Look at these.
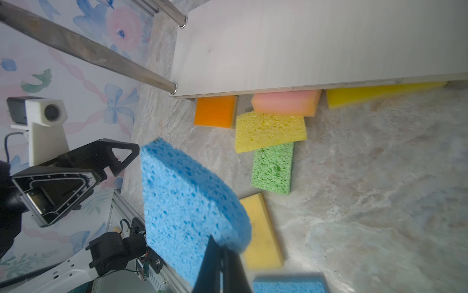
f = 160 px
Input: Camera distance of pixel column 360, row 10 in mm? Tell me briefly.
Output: Somewhere near 200 mm.
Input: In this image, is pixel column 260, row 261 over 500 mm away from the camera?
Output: nope
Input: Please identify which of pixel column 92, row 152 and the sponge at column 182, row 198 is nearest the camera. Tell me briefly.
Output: It looks like the sponge at column 182, row 198 is nearer.
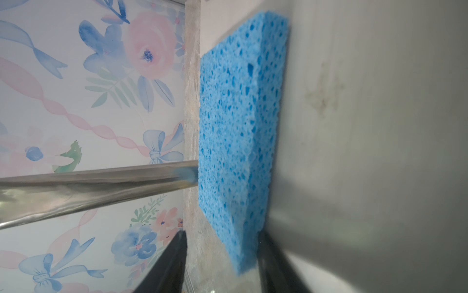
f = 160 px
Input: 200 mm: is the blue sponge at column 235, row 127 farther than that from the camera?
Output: nope
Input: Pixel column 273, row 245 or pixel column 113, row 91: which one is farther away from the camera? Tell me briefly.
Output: Pixel column 113, row 91 is the more distant one.
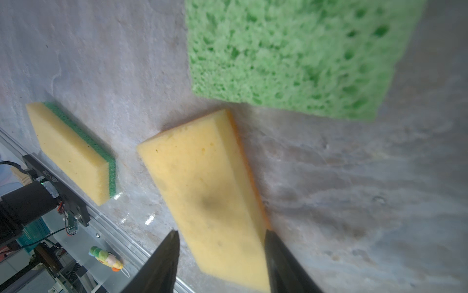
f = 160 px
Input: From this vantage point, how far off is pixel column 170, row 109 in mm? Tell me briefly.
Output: The depth is 114 mm.
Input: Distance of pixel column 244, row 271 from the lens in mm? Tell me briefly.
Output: About 111 mm from the camera.
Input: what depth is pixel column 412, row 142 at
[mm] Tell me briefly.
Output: About 63 mm from the camera.
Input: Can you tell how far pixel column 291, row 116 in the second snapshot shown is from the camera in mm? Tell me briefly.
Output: That's 75 mm.
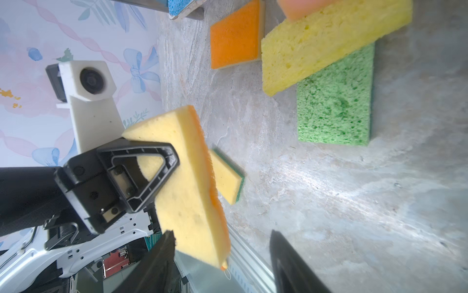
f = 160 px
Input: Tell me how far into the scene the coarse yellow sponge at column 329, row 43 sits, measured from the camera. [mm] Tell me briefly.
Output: I'd estimate 145 mm.
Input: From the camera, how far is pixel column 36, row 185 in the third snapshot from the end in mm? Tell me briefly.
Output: That's 107 mm.
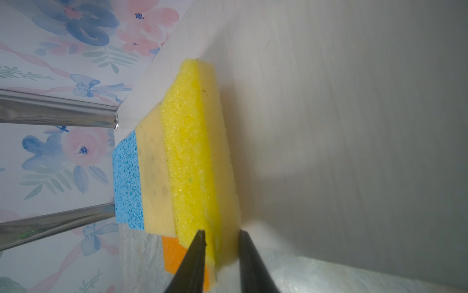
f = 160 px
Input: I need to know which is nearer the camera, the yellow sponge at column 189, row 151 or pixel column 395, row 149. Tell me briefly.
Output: Pretty sure it's pixel column 395, row 149.
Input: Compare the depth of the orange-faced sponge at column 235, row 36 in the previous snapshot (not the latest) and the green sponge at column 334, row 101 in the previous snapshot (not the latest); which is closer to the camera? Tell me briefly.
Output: Looks like the green sponge.
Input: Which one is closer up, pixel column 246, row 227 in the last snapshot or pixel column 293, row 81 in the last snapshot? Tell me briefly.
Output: Pixel column 293, row 81 in the last snapshot.
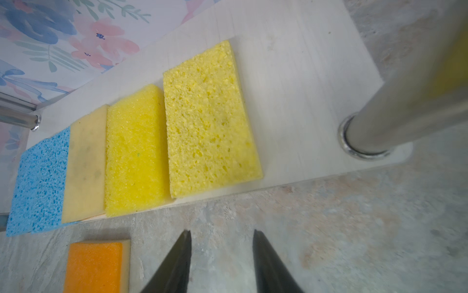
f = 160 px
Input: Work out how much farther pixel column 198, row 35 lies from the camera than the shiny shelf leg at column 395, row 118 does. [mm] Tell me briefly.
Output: My estimate is 124 mm.
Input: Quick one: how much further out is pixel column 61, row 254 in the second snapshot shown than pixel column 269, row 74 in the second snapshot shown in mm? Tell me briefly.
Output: Estimated 367 mm.
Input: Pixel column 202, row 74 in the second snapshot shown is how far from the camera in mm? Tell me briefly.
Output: It's roughly 125 mm from the lens.
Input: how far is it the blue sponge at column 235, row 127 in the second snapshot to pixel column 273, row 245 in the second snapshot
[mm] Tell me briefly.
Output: They're about 58 mm apart.
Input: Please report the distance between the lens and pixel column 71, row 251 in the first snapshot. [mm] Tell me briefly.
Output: Depth: 658 mm.
